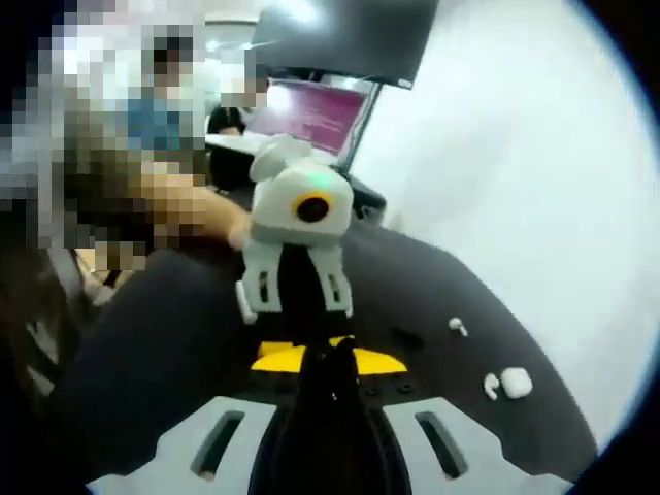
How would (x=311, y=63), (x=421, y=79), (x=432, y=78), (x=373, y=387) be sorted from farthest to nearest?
(x=421, y=79) > (x=432, y=78) > (x=311, y=63) > (x=373, y=387)

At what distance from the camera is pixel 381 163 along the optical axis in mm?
1440

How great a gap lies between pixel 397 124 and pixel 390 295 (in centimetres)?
142.0

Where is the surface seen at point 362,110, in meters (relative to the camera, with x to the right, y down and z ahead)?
(0.089, -0.383, 0.513)

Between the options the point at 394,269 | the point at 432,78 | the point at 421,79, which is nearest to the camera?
the point at 394,269

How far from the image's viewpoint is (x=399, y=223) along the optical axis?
1.06 m

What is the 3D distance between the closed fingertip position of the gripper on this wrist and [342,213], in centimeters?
8.9

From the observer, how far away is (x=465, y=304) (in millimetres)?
339

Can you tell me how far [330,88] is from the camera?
53.3 cm

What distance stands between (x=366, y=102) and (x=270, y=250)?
1.822 ft

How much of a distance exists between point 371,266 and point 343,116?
17.33 inches

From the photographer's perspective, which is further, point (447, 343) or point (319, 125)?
point (319, 125)

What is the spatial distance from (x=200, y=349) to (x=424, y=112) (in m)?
1.36

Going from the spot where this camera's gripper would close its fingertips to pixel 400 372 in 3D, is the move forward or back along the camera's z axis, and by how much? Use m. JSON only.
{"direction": "back", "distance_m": 0.052}

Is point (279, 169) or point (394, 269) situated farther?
point (394, 269)

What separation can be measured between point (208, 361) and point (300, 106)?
2.227ft

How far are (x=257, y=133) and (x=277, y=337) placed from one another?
0.67 metres

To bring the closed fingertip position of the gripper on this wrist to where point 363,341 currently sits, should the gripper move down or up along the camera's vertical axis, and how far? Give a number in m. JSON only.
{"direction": "down", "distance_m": 0.032}

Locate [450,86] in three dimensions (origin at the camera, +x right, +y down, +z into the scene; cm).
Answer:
(61.4, -83.6, 75.6)

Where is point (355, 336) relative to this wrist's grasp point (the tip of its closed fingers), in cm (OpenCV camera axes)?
(1.2, 2.8, 6.6)

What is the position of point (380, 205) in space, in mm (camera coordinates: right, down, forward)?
(289, -252, 1232)

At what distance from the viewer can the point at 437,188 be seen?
2.665ft

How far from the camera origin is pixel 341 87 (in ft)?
1.72

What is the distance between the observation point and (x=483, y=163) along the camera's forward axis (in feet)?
1.88

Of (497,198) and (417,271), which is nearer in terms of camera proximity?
(417,271)

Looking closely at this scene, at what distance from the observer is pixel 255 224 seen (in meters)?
0.16

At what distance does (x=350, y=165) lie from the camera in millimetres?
2143
